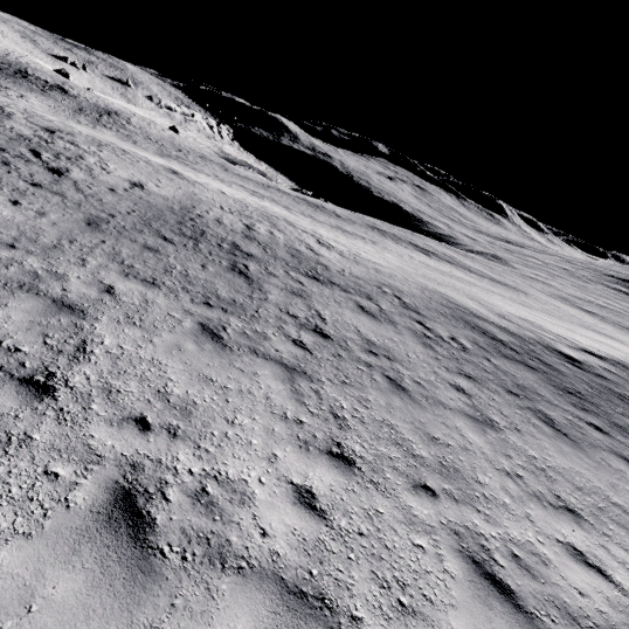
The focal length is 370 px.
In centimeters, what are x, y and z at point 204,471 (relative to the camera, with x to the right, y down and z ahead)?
(-130, 185, 437)

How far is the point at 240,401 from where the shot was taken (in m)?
5.81

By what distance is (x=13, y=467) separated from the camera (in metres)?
3.63

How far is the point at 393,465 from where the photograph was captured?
18.7 ft

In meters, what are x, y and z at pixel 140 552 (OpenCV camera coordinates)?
(-1.55, 2.13, 3.31)

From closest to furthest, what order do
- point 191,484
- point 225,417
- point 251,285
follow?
point 191,484 → point 225,417 → point 251,285

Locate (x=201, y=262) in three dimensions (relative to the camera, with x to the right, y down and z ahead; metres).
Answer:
(-3.21, -1.47, 10.67)

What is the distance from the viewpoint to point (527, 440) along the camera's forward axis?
7.93m

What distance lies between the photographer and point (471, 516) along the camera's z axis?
5281mm

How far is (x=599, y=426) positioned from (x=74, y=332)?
12.4 m

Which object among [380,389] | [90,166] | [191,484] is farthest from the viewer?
[90,166]

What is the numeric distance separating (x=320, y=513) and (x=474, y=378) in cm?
704

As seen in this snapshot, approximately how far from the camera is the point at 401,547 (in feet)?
14.2

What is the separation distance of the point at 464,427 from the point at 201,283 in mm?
6887

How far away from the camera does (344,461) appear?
5.40m

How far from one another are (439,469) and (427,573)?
2.05m

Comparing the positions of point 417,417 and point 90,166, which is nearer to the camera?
point 417,417

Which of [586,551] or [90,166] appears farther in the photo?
[90,166]

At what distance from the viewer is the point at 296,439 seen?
548cm

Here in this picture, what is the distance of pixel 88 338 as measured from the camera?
19.4 ft

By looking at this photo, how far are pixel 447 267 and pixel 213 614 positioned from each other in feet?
150

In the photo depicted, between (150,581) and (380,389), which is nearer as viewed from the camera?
(150,581)

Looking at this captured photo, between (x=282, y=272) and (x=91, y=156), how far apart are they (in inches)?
483
